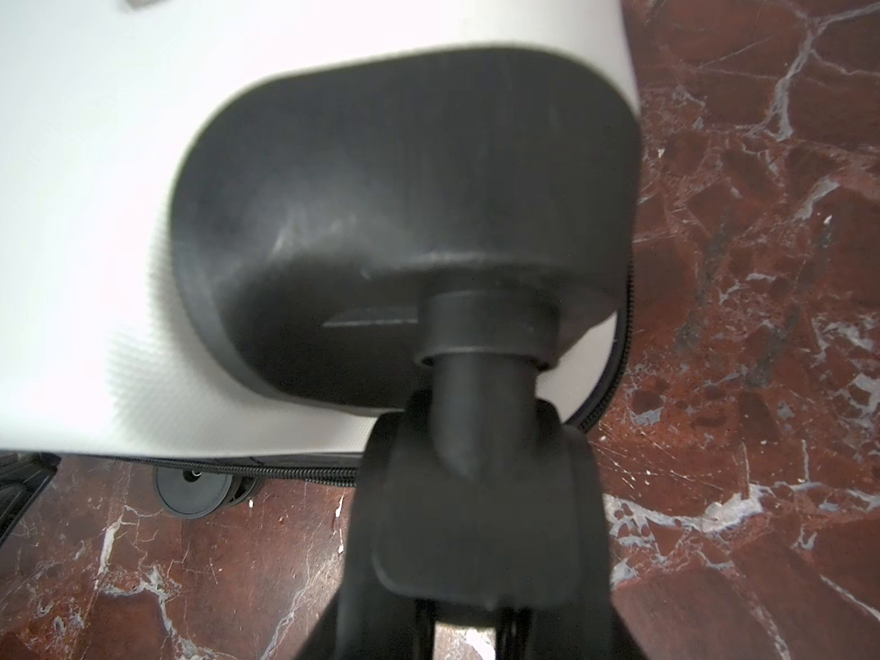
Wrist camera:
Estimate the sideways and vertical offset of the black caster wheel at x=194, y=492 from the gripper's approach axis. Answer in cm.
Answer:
left: 17.6 / down: 11.1
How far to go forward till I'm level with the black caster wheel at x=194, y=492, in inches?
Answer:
4.8
